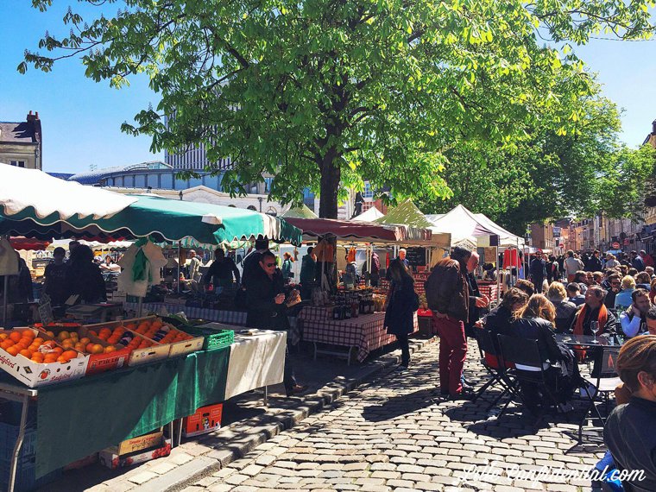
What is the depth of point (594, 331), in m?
6.918
